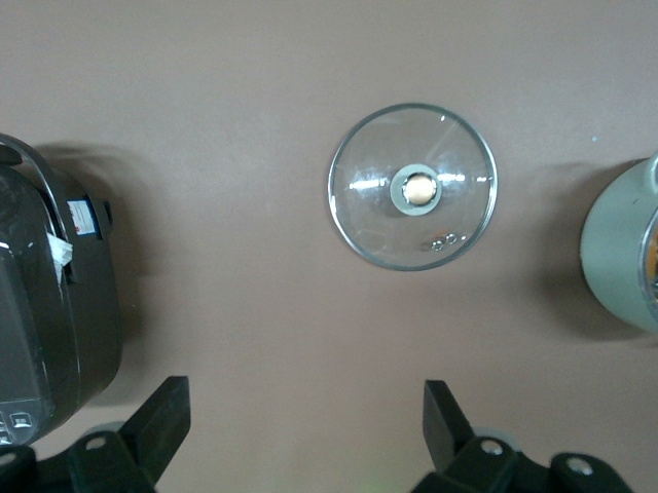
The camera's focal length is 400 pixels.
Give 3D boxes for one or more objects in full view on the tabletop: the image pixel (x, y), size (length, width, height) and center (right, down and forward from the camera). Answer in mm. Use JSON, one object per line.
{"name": "glass pot lid", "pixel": [412, 186], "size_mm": [236, 233, 46], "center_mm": [120, -80, 555]}

